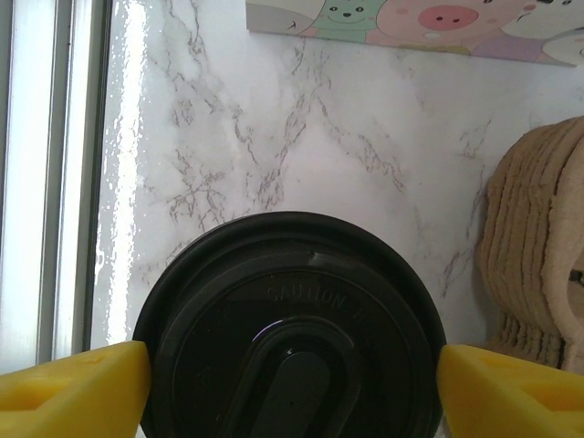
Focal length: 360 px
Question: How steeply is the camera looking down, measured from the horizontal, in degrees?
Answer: 83

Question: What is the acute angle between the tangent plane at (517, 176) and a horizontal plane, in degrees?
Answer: 88

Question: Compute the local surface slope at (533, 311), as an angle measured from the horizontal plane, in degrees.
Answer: 88

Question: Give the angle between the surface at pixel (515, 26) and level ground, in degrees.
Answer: 89

